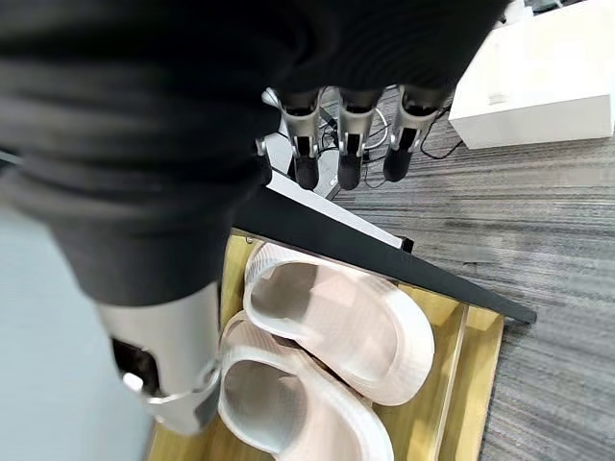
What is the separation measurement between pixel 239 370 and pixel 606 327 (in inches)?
21.28

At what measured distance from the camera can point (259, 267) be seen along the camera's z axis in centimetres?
26.1

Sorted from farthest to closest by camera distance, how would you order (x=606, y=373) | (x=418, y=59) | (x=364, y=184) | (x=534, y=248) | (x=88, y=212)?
(x=364, y=184) → (x=534, y=248) → (x=606, y=373) → (x=418, y=59) → (x=88, y=212)

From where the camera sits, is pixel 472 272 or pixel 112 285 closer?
pixel 112 285

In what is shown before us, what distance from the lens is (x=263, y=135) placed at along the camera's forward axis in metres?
0.06

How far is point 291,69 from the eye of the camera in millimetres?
62

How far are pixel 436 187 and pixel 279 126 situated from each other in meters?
0.71

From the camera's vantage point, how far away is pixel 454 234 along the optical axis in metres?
0.63

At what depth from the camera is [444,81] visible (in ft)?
0.26

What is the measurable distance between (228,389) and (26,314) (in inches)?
7.32

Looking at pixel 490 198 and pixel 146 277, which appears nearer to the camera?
pixel 146 277

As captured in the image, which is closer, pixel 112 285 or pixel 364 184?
pixel 112 285

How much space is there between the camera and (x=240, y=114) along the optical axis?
2.03 inches

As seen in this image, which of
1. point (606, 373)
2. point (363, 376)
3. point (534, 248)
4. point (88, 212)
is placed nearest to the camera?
point (88, 212)

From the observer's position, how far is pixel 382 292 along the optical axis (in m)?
0.22

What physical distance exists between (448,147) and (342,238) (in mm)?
658

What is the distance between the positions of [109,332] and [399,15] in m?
0.08

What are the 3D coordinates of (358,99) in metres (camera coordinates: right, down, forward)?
(0.028, -0.064, 0.131)

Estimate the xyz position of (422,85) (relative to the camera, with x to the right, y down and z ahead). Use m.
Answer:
(0.033, -0.041, 0.077)

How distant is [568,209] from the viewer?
0.51m

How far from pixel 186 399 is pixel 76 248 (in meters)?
0.04

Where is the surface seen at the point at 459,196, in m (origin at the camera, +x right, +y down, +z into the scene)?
(0.358, -0.107, 0.648)

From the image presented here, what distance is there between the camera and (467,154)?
66.2 cm
